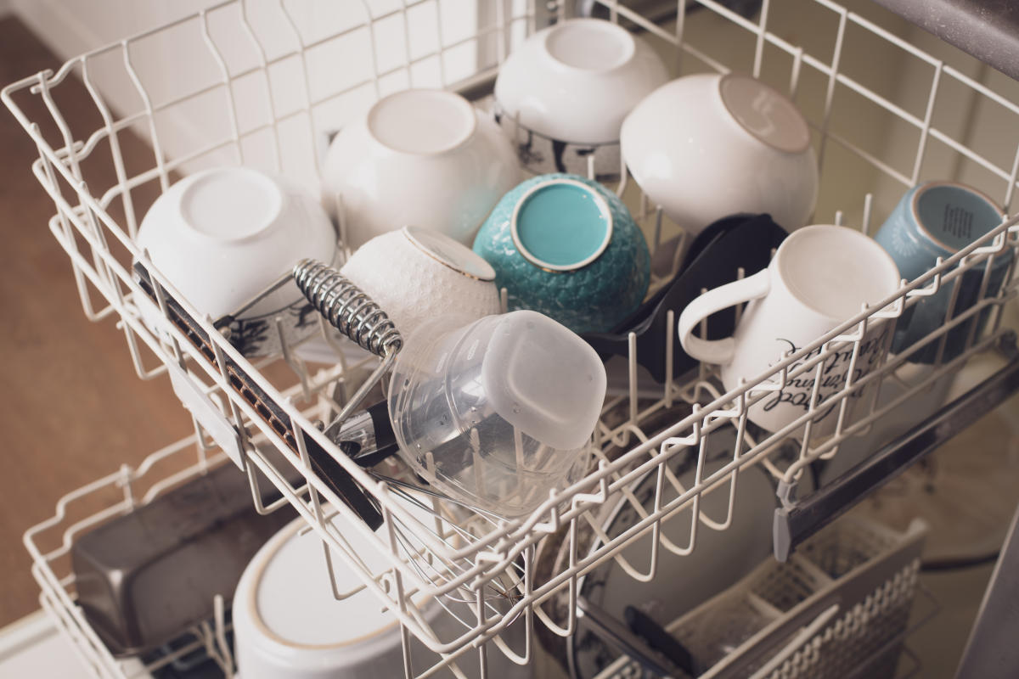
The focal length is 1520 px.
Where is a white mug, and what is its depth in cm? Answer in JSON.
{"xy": [796, 321], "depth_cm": 88.1}
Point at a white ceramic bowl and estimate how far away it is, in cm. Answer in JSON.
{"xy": [236, 250], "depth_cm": 93.4}
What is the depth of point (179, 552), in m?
1.138
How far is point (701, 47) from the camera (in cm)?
132.9
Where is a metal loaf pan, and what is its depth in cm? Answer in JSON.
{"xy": [169, 561], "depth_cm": 113.5}
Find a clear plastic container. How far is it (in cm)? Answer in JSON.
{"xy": [498, 408], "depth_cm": 80.9}
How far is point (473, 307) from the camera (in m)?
0.909
